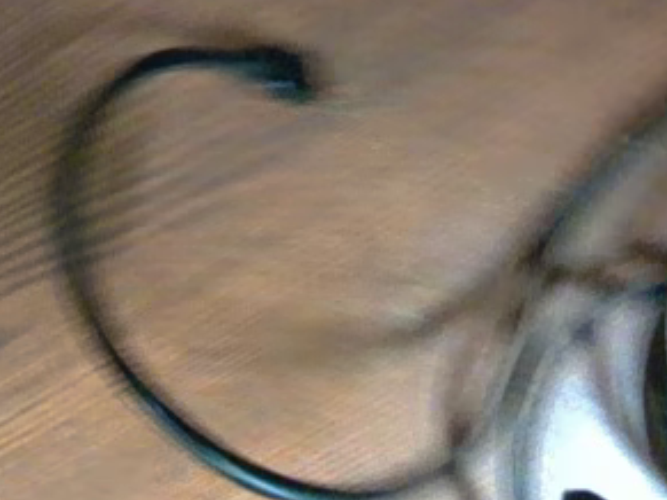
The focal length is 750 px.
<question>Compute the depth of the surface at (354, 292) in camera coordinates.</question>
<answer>0.228 metres</answer>
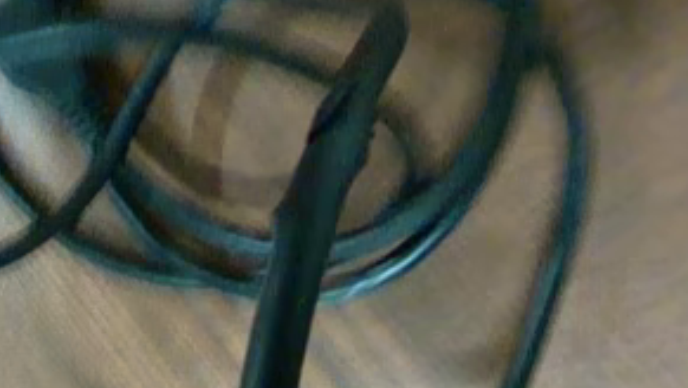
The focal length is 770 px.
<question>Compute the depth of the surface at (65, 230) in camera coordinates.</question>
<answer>0.187 metres</answer>
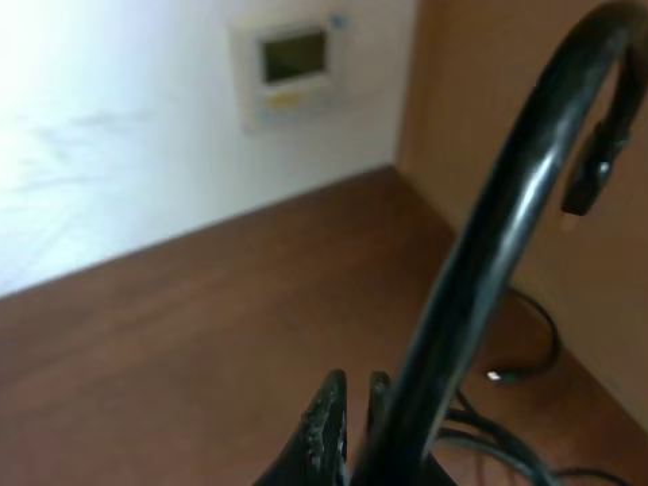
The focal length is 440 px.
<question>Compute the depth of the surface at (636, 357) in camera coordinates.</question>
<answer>0.430 metres</answer>
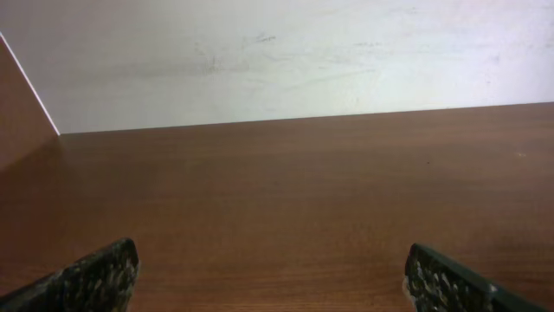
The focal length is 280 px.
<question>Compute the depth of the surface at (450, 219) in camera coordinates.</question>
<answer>0.329 metres</answer>
